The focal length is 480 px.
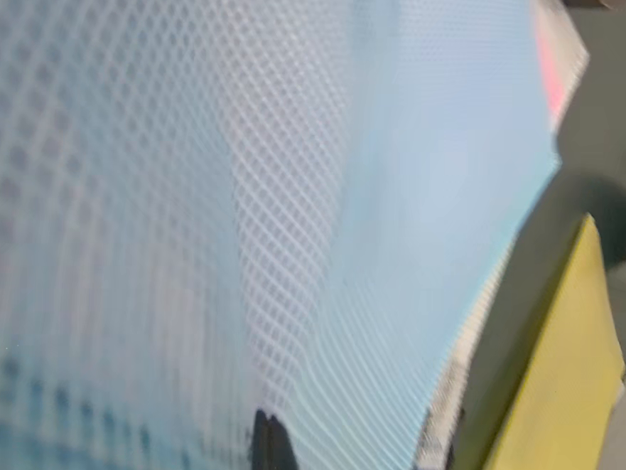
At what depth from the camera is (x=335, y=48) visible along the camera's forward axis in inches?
4.47

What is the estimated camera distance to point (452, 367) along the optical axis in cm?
23.3

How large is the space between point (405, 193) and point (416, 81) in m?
0.03

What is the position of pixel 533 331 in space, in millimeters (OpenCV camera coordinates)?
(148, 59, 354)

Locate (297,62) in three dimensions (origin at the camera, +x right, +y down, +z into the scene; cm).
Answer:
(-0.4, -3.7, 10.5)

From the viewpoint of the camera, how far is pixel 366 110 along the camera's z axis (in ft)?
0.42

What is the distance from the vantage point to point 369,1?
4.71 inches

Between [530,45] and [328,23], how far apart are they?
0.14 meters

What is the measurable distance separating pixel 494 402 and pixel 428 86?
246 mm

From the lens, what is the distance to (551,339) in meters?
0.37

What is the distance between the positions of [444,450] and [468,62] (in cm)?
17.5

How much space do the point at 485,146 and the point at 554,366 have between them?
254 millimetres

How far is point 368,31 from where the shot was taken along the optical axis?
122mm

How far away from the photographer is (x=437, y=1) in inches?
5.78

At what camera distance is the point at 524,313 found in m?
0.33

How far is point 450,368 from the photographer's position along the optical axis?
9.12 inches

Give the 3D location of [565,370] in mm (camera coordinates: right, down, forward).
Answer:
(196, 98, 416)
